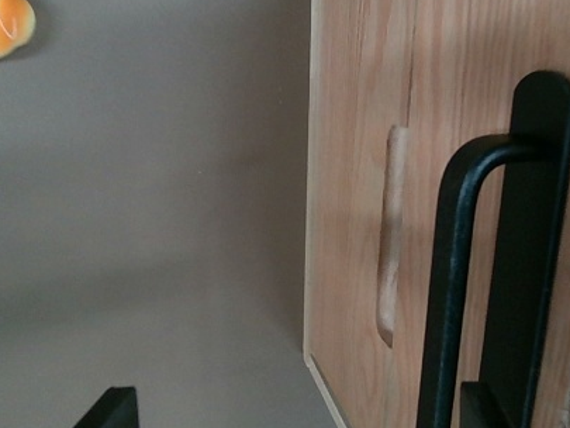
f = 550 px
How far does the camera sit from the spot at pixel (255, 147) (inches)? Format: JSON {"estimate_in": 16.2}
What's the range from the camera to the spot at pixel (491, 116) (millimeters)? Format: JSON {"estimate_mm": 196}
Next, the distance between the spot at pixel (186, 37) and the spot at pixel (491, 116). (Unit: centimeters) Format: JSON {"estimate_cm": 24.6}
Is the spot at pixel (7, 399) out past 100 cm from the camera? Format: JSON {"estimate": false}
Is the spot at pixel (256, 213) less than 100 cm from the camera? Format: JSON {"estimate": true}
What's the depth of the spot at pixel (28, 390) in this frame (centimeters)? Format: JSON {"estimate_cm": 42.8}
